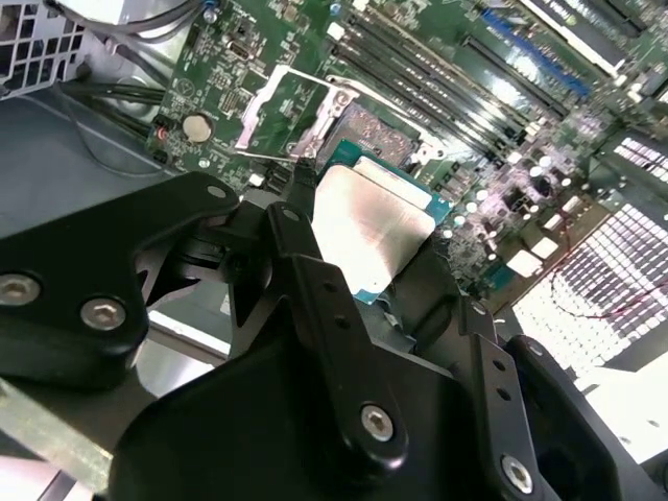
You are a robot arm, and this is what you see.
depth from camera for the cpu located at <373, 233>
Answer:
~14.4 cm.
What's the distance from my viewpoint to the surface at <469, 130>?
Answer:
~29.5 cm.
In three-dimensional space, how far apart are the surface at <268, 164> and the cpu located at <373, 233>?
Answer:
~19.0 cm.
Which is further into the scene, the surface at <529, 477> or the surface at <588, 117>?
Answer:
The surface at <588, 117>.
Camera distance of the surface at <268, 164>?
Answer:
~31.4 cm.
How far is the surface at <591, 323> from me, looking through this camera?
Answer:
~26.1 cm.
